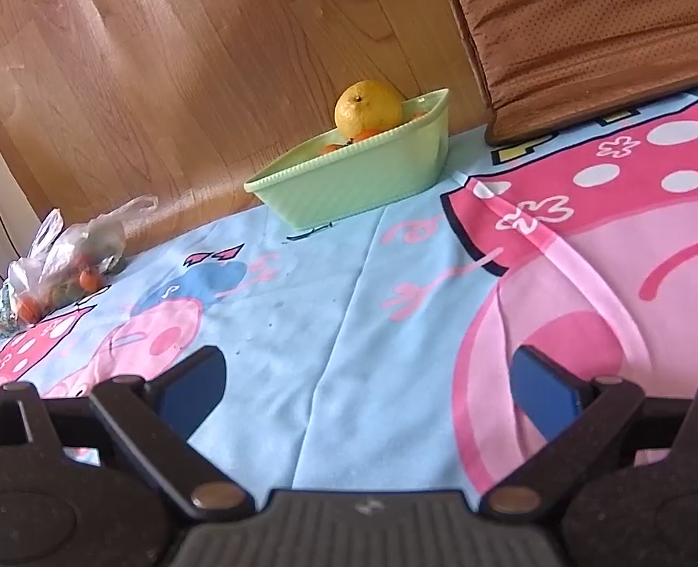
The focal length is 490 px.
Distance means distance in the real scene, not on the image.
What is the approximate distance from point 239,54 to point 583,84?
37.7 centimetres

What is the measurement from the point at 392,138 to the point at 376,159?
0.83 inches

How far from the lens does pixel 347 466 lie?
0.17 metres

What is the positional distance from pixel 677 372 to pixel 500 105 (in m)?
0.41

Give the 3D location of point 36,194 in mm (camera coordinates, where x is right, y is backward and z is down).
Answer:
(-542, -736, -139)

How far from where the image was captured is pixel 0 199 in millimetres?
763

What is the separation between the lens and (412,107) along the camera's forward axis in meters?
0.47

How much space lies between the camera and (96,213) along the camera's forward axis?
725 millimetres

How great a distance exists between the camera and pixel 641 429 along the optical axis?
0.08 metres

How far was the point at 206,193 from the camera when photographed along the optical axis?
0.65 metres

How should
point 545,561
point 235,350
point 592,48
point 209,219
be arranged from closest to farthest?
point 545,561
point 235,350
point 592,48
point 209,219

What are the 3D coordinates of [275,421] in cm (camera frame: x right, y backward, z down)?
(-3.2, -21.3, 6.0)

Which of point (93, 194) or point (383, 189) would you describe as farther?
point (93, 194)

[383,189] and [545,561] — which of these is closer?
[545,561]

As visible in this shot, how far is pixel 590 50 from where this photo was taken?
1.398 feet

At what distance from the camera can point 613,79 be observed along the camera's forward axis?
15.06 inches

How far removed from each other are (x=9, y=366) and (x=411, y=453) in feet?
1.71

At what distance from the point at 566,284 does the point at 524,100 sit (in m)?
0.32

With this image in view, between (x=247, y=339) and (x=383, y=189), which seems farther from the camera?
(x=383, y=189)

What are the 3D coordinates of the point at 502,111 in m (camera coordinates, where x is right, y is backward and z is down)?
(0.153, -0.462, -0.169)

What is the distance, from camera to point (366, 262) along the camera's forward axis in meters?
0.30

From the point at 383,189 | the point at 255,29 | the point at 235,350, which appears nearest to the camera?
the point at 235,350

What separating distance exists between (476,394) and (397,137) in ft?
0.71
